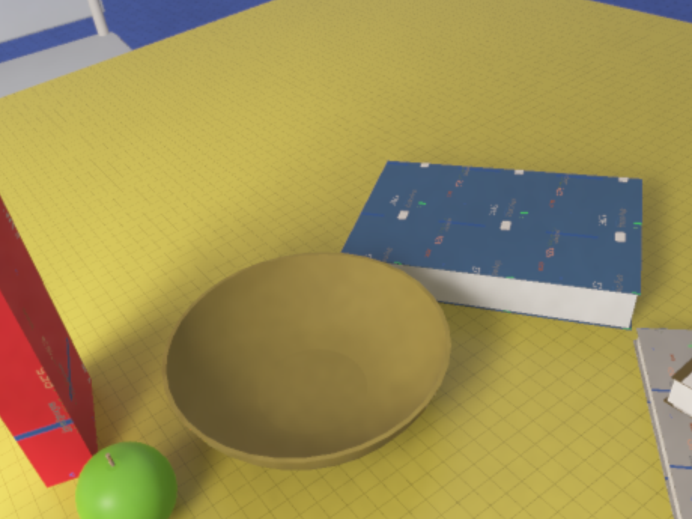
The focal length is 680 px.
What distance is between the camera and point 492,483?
16.64 inches

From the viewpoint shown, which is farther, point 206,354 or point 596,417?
point 206,354

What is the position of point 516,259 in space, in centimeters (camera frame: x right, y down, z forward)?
(13.1, 0.1, 53.5)

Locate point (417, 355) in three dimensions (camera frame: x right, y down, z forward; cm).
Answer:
(5.0, 6.9, 48.1)

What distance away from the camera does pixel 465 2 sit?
3.585 ft

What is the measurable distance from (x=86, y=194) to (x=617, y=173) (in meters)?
0.56

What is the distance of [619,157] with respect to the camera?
702mm

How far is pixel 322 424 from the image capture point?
463 mm

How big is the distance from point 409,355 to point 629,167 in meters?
0.34

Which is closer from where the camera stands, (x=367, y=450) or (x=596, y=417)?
(x=367, y=450)

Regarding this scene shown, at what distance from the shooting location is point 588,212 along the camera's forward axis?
1.883ft

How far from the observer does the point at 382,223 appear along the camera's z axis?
589 millimetres

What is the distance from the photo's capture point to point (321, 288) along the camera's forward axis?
538 millimetres

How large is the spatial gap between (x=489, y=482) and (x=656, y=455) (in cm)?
10.5

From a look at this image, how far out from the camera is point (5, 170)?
0.81m

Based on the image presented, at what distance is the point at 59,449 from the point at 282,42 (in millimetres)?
772
